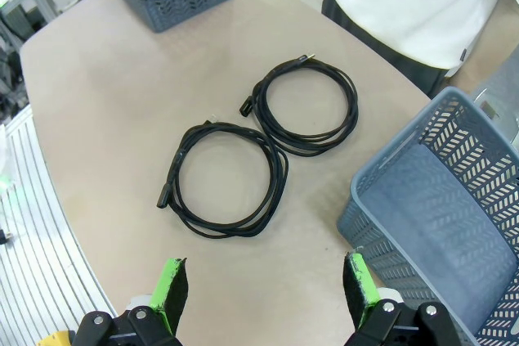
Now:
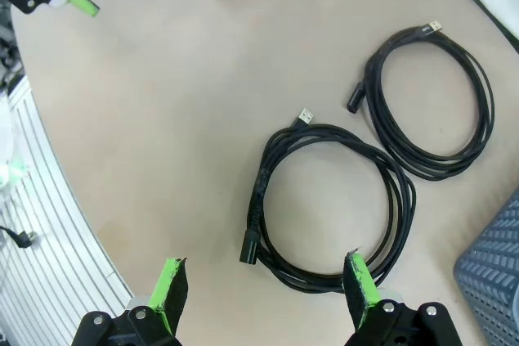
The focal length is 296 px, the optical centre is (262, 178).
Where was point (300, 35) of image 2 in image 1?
[215, 73]
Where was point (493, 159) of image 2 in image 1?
[364, 141]
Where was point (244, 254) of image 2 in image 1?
[160, 201]
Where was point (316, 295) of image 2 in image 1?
[217, 240]
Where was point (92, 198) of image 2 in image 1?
[65, 179]
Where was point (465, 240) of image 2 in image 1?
[343, 200]
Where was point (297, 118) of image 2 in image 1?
[206, 120]
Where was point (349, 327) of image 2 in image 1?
[245, 271]
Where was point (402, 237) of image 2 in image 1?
[278, 193]
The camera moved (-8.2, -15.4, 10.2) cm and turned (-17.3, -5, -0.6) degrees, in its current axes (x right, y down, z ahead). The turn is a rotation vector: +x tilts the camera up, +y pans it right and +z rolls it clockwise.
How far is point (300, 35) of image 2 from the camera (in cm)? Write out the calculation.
In image 1: (215, 73)
Lens distortion: too large to triangulate
Estimated depth ≈ 30.9 cm
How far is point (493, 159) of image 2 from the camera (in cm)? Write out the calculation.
In image 1: (364, 141)
Lens distortion: too large to triangulate
Estimated depth ≈ 27.3 cm
